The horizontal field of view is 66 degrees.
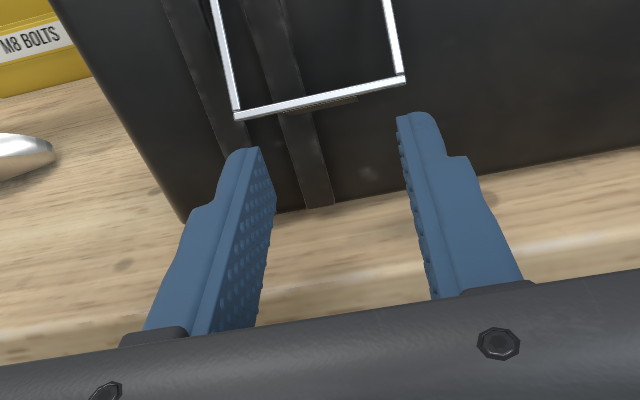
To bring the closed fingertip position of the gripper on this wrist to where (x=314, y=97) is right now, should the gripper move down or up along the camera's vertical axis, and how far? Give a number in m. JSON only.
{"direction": "up", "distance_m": 0.018}

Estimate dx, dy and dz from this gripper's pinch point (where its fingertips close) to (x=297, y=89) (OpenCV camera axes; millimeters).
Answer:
(-12, -26, 22)

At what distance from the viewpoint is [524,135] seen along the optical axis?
7.46 inches

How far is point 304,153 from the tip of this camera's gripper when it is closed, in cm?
3.7

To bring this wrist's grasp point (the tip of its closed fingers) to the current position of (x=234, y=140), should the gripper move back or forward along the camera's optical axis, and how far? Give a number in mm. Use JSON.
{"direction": "forward", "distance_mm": 33}

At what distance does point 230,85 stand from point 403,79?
0.05m

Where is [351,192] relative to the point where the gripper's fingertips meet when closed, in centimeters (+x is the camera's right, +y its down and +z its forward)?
(0.9, 0.9, 5.4)

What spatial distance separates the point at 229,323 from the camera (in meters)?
0.10

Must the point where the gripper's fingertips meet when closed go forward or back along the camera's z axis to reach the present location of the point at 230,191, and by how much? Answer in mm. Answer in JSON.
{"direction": "back", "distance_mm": 23}

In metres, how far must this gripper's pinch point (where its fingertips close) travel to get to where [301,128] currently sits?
0.04

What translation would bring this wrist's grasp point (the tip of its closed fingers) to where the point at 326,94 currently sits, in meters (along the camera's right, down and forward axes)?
(-0.002, -0.019, -0.003)

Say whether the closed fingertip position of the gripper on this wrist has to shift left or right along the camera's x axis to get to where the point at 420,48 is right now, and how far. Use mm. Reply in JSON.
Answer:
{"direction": "right", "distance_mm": 30}

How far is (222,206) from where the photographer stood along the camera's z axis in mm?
123

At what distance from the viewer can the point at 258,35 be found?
164mm

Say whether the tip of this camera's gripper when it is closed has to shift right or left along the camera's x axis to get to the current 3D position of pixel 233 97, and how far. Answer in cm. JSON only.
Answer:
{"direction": "left", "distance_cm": 3.1}

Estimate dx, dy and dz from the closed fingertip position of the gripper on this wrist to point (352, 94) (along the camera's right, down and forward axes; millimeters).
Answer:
(6, -19, -4)

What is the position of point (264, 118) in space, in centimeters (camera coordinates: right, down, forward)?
(-2.1, -3.1, 18.6)

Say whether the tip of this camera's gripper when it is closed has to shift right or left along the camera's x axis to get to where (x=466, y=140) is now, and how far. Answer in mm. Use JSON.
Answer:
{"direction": "right", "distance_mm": 53}
